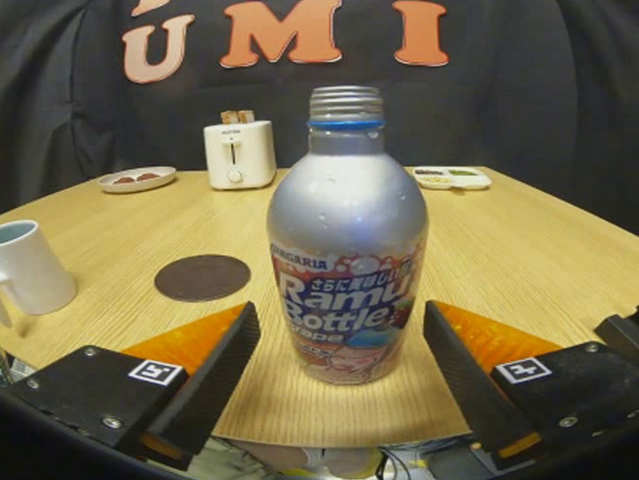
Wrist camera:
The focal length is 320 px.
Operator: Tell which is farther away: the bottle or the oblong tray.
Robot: The oblong tray
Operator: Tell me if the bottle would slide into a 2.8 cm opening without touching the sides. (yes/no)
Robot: No
